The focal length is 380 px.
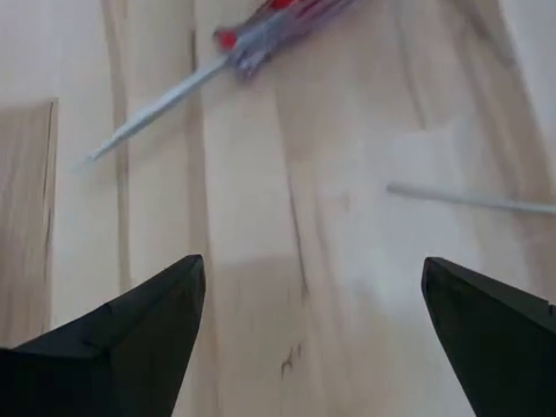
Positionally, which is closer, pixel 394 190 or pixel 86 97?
pixel 394 190

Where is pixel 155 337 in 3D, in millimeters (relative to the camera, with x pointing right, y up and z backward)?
(-24, -25, -73)

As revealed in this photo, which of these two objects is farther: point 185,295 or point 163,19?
point 163,19

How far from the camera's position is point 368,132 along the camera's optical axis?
20.1 centimetres

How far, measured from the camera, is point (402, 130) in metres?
0.20

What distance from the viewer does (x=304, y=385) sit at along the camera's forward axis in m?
0.17

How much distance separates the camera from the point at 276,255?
190 mm

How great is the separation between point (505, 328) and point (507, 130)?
156 millimetres

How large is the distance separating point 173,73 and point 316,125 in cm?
9.3

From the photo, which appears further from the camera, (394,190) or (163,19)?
(163,19)

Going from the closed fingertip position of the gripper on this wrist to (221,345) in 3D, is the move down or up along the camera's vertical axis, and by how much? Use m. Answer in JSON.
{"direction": "down", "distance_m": 0.048}

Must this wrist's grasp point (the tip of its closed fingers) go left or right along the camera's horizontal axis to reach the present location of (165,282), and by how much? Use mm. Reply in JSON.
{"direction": "left", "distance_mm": 37}

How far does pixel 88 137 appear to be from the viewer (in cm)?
21.9

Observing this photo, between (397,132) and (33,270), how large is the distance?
211 millimetres

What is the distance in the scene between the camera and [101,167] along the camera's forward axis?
0.21m

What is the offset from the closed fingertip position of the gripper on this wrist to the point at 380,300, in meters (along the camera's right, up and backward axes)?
(0.038, -0.025, -0.070)

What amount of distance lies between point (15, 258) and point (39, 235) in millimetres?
18

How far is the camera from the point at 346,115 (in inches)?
8.06

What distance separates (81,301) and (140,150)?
0.09 meters

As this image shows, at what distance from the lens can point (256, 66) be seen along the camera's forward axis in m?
0.22

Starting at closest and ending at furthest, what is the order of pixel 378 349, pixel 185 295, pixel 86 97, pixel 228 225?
pixel 185 295 → pixel 378 349 → pixel 228 225 → pixel 86 97

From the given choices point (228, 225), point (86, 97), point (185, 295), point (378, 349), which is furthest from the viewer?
point (86, 97)

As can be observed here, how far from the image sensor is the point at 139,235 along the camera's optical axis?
0.660 ft

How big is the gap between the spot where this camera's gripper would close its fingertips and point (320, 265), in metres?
0.08

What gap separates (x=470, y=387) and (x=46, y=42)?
28.8cm

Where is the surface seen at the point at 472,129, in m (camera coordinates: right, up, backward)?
(0.102, 0.042, -0.195)

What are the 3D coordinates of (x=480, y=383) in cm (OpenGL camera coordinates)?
(4.4, -3.8, -8.0)
